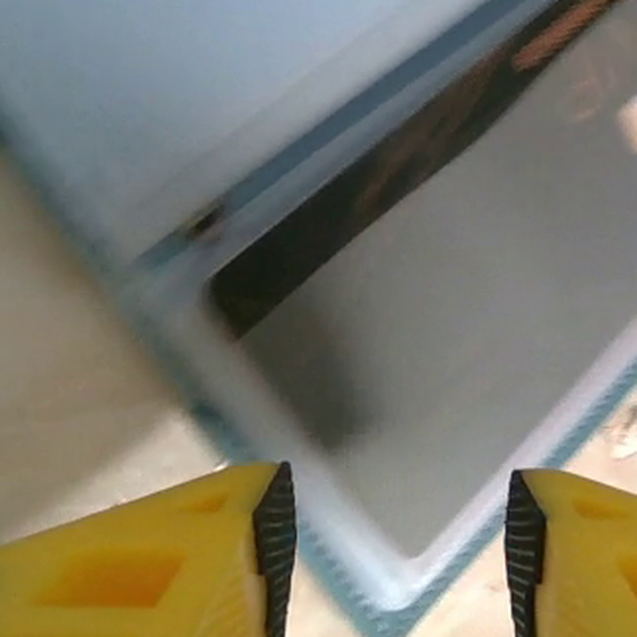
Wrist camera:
Suppose another picture is butted against this photo's left edge. Is the grey card at column 508, row 274 nearer that shared border than the opposite edge? Answer in JSON.
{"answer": "no"}

After rotating the image 180 degrees, would the dark card at column 429, row 146 be shown higher than the grey card at column 508, row 274? Answer in JSON.
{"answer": "no"}

